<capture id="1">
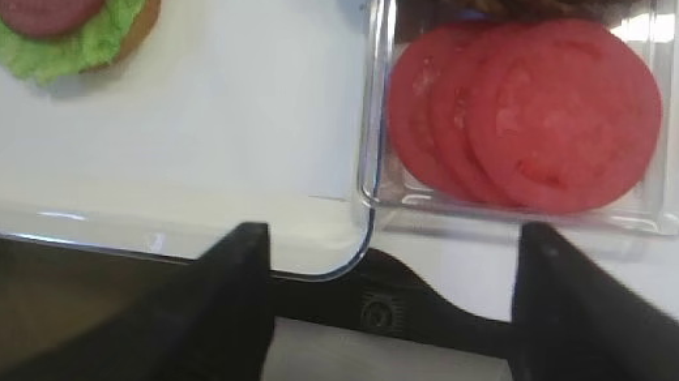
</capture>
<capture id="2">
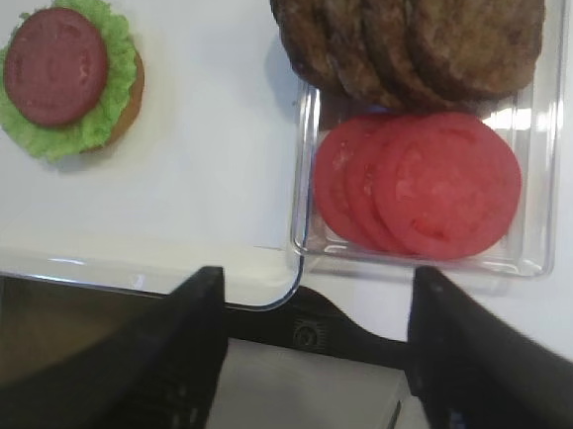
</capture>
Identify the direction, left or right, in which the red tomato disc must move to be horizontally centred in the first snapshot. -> left
